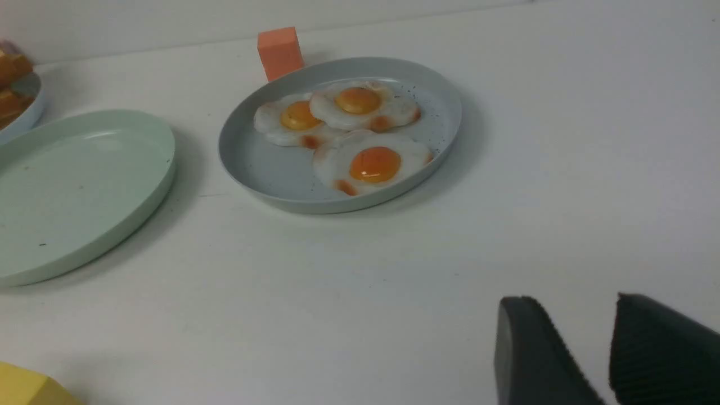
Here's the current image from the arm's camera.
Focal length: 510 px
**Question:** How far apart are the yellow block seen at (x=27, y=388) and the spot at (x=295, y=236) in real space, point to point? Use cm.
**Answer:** 16.1

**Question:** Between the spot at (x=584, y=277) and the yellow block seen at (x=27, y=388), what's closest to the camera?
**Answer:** yellow block seen at (x=27, y=388)

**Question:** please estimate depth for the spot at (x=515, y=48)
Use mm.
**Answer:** 470

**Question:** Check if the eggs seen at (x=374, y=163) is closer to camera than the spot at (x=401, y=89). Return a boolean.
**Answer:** True

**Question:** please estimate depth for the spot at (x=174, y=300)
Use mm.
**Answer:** 310

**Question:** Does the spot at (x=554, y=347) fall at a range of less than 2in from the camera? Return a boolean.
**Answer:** False

